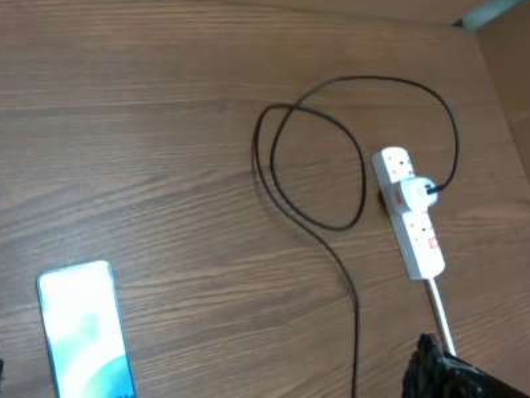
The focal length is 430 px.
### How far does the phone lie from the point of view of this shot?
0.444 m

### Horizontal alignment with the phone requires moving which way, left or right?
left

